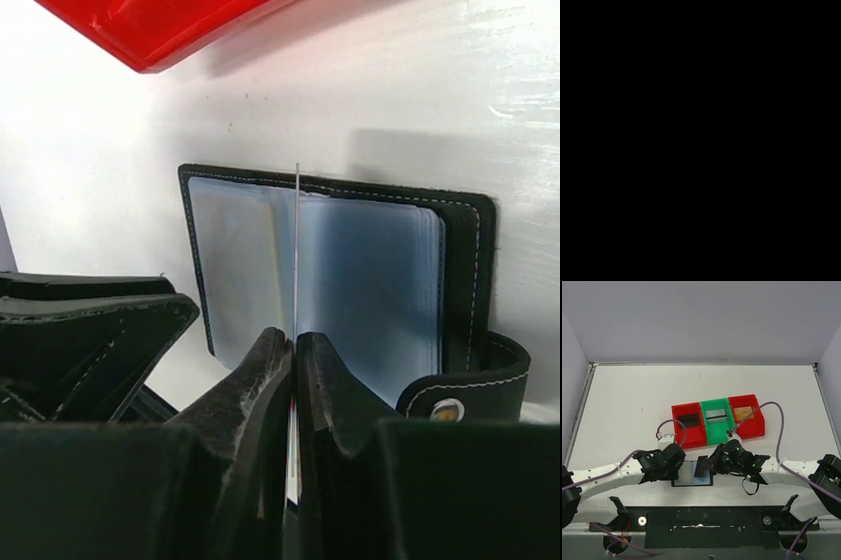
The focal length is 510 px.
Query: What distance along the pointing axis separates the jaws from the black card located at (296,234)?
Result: 6.0 centimetres
